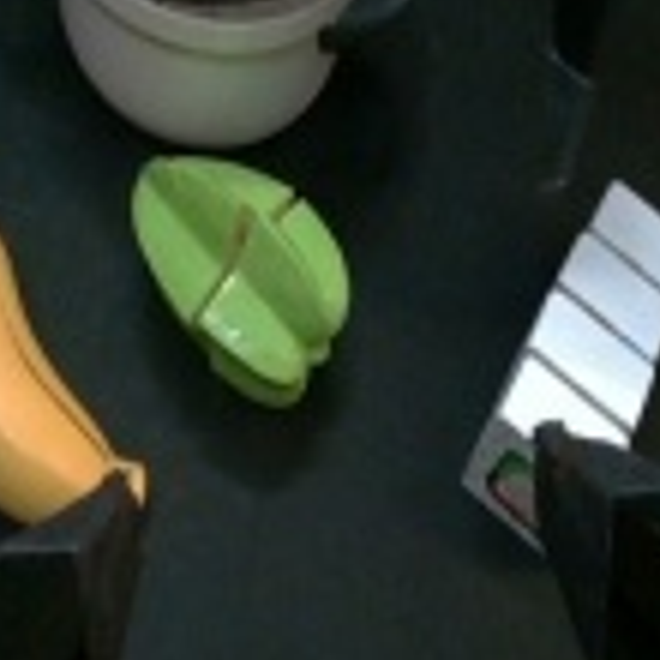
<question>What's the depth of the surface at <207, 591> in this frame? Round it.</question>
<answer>29 centimetres.</answer>
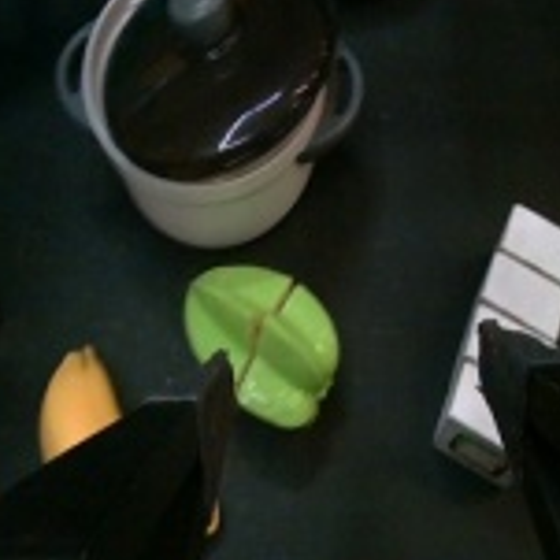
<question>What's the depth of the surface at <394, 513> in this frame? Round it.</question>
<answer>28 centimetres.</answer>
